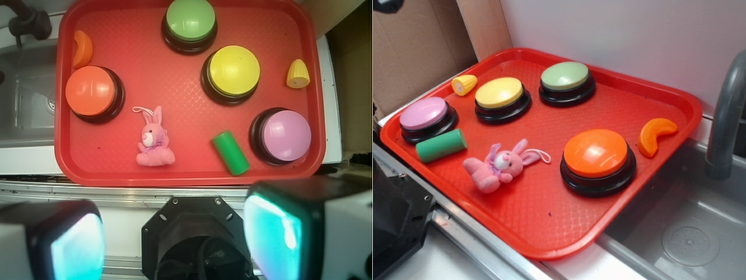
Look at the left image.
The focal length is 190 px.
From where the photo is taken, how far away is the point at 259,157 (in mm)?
291

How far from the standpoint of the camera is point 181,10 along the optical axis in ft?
0.893

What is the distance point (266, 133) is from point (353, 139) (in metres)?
0.178

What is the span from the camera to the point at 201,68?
30.2cm

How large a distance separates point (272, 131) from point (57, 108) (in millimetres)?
316

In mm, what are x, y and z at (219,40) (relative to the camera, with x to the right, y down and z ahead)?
(69, -166, 305)

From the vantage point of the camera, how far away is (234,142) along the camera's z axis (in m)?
0.274

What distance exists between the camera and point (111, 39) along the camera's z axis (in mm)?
304

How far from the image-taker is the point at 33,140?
0.306 meters

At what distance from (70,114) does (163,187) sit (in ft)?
0.606

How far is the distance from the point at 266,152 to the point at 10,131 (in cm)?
41.8

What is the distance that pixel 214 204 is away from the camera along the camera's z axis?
0.889 feet

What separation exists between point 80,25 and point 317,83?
15.77 inches

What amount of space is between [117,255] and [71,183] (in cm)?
13.5

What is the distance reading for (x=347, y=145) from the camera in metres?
0.313

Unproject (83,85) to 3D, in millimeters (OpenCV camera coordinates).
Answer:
(-131, -81, 264)

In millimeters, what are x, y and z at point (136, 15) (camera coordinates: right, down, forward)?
(-67, -209, 306)

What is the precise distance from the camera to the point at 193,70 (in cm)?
30.1
